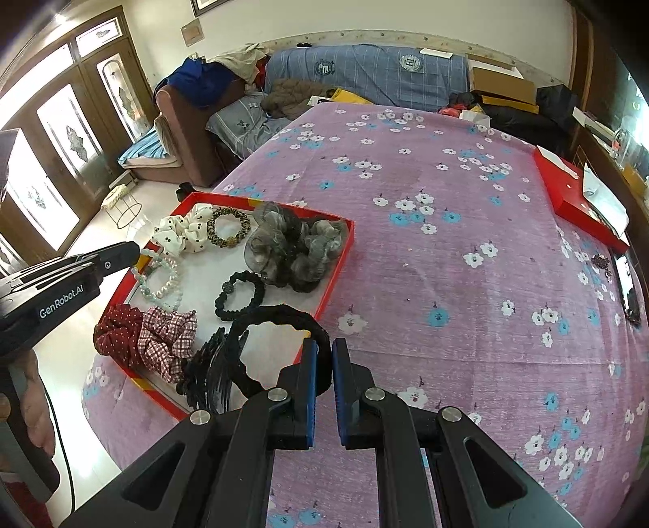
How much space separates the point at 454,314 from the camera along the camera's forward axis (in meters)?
0.232

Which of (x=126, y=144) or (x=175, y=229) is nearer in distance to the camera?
(x=175, y=229)

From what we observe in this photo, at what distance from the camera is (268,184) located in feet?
1.259

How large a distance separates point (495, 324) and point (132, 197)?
3.069 meters

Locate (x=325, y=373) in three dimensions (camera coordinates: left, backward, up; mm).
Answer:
(-2, -118, -46)

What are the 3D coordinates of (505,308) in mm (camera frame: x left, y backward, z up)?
(-209, -224, -32)

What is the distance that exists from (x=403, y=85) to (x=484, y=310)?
151.8 centimetres

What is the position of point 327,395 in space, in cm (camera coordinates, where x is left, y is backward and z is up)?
(-0.6, -20.8, -10.4)

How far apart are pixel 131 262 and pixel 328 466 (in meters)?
0.232

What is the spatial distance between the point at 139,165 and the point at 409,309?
2760 mm

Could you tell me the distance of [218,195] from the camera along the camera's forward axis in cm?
33.3

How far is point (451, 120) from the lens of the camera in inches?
17.64

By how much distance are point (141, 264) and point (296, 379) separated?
324 mm

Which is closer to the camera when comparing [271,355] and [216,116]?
[271,355]

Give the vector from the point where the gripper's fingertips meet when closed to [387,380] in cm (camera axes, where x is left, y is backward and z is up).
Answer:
(-6.0, -7.9, -5.4)

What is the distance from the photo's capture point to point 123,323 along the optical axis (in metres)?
0.227

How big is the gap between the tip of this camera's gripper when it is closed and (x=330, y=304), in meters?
0.128

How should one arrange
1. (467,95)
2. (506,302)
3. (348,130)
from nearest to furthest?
(506,302) → (348,130) → (467,95)

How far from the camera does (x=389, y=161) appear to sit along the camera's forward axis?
38.4 cm

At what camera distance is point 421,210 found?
316 millimetres

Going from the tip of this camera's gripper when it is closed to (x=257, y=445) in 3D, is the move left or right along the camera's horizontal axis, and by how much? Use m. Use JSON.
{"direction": "left", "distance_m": 0.018}

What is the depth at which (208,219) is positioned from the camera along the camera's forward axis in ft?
0.940

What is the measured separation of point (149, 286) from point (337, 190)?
0.304 meters

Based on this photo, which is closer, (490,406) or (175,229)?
(490,406)

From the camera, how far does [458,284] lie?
0.249 m

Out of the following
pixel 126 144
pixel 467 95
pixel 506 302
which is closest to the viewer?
pixel 506 302

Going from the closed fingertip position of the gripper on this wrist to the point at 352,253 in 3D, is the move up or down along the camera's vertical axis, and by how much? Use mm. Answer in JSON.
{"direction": "up", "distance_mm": 68}
